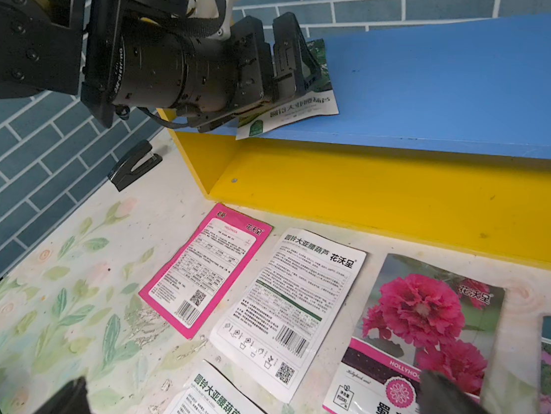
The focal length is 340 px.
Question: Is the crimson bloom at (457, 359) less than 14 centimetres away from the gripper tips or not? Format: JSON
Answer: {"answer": false}

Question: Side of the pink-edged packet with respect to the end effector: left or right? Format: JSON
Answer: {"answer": "left"}

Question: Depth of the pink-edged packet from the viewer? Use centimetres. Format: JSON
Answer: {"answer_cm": 45.2}

